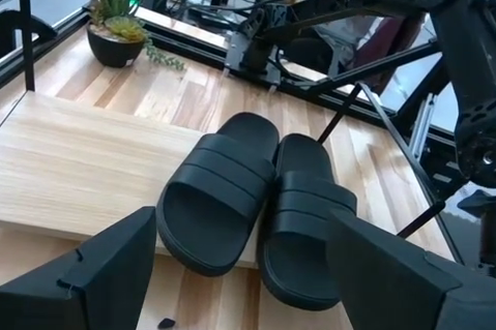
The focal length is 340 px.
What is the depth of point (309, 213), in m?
0.33
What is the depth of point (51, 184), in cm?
34.1
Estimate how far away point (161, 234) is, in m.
0.31
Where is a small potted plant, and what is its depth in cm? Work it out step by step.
Location: (117, 35)
Edge pixels: (95, 56), (141, 26)
Size in the image = √((141 − 95)² + (56 − 26)²) = 55 px
Real size ≈ 9.8 cm
Depth = focal length × real size ÷ size in the image = 340 × 9.8 ÷ 55 = 60.6 cm
